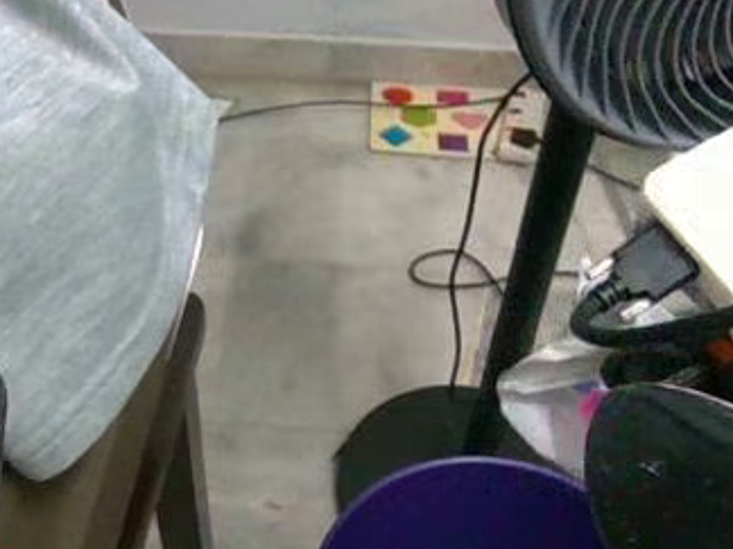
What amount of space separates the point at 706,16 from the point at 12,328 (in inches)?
16.92

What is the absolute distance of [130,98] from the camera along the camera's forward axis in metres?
0.32

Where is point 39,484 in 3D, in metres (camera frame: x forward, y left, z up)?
(0.320, 0.119, -0.077)

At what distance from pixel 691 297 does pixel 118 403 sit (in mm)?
187

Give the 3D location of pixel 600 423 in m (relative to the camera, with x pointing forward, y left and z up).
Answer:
(0.106, -0.026, -0.017)

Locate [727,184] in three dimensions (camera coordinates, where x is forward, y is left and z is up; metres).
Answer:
(0.279, -0.101, 0.024)

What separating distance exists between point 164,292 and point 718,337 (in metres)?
0.19

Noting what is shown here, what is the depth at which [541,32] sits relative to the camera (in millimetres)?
534

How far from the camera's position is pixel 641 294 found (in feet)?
0.93

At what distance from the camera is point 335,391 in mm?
1122

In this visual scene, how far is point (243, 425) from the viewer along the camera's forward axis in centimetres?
106.9

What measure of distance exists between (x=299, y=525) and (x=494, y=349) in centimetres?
29.8

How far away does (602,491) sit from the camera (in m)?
0.10

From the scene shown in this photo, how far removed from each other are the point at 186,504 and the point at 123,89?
1.777ft

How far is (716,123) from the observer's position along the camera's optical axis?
0.58m

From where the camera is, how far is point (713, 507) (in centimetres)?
8.2

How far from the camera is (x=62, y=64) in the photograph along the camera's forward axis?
30.2 cm

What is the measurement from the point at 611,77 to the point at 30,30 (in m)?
0.35
